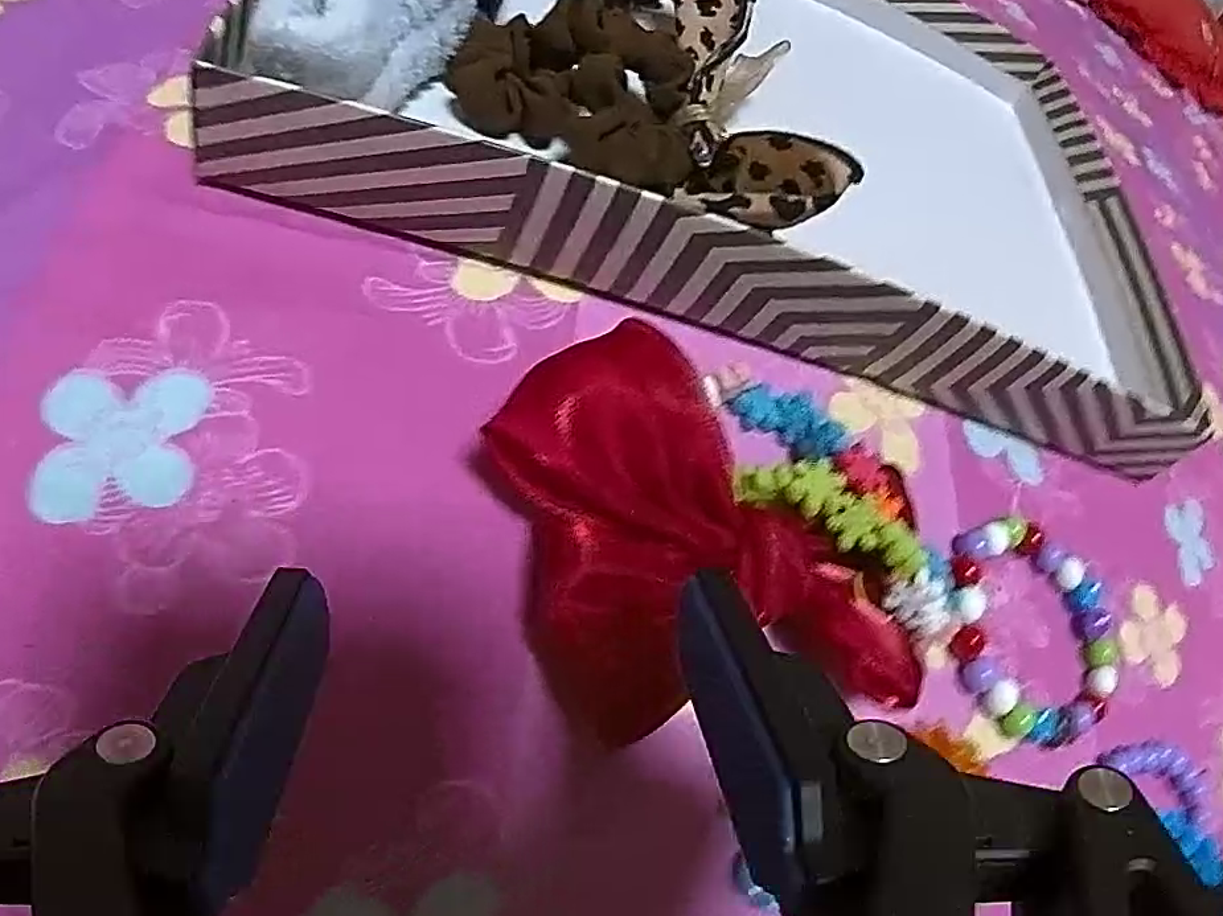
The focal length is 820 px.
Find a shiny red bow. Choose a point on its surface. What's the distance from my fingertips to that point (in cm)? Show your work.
Where the fingertips would meet: pixel (504, 589), depth: about 13.1 cm
Shiny red bow: pixel (611, 439), depth: about 15.3 cm
Ahead = object depth - fingertip depth = 15.3 - 13.1 = 2.2 cm
Right of the fingertips: about 2.0 cm
Down from the fingertips: about -2.3 cm
Distance = sqrt(ahead^2 + right^2 + down^2) = sqrt(2.2^2 + 2.0^2 + (-2.3)^2) = 3.8 cm
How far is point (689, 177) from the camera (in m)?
0.212
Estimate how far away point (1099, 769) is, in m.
0.061
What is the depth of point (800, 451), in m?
0.186
